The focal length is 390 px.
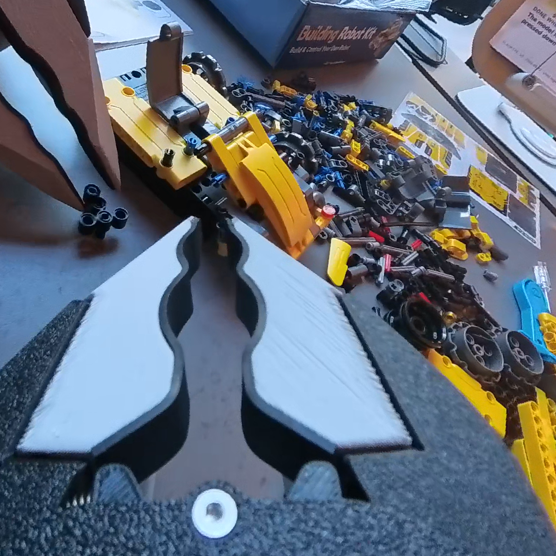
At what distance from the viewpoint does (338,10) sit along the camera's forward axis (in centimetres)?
33.4

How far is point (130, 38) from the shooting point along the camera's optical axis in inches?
10.82

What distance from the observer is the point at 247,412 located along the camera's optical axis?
7.7 centimetres

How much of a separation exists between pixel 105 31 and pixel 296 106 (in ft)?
0.518

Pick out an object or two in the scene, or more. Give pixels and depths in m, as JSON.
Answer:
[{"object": "sticker sheet", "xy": [484, 180], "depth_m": 0.451}, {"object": "half-built yellow model", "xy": [155, 130], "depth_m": 0.193}]

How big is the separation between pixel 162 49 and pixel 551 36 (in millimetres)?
437

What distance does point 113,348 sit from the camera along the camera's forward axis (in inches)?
3.06

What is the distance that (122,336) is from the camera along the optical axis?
0.081 meters

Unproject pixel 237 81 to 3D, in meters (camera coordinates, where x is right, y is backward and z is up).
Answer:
(-0.036, -0.314, 0.162)

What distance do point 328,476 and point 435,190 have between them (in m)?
0.346

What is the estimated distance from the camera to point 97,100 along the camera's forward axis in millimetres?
156

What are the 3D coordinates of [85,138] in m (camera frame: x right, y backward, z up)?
(-0.086, -0.159, 0.062)

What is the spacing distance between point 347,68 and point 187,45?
201 millimetres

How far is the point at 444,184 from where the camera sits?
368mm

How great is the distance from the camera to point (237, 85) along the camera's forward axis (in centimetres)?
30.4
